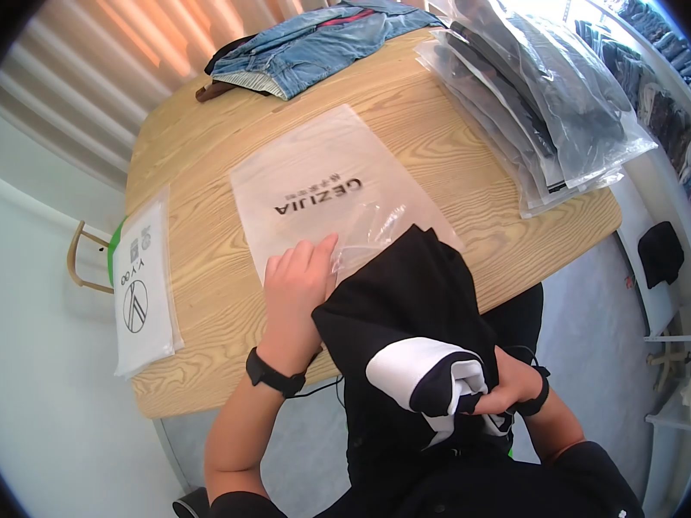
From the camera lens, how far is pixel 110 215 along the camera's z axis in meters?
1.150

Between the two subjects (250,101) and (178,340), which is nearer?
(178,340)

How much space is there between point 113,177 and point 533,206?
1.948 meters

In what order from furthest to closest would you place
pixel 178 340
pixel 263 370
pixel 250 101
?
1. pixel 250 101
2. pixel 178 340
3. pixel 263 370

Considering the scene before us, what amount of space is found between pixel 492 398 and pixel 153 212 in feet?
2.603

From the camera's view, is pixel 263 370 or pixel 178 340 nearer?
pixel 263 370

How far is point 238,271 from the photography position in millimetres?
446

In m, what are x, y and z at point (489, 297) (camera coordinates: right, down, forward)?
(0.212, 0.055, 0.346)

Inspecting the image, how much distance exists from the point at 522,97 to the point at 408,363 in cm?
40.7

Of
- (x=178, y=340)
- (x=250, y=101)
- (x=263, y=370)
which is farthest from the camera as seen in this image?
(x=250, y=101)

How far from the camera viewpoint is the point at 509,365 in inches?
8.95

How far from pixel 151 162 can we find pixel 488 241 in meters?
0.940

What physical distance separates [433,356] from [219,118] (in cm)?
76.9

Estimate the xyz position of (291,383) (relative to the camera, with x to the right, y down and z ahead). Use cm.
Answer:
(-5.9, 13.4, 26.1)

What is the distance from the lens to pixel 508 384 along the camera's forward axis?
217 millimetres

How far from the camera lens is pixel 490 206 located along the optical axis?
37.6cm

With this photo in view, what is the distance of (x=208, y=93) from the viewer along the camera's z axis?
638 mm

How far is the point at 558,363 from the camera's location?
820mm

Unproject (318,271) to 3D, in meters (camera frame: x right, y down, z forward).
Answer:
(-0.027, 0.013, 0.266)

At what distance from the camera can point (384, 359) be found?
0.528 feet

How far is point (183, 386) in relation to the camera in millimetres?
413

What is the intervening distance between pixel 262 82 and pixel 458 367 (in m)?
0.775

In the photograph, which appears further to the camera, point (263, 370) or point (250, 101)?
point (250, 101)
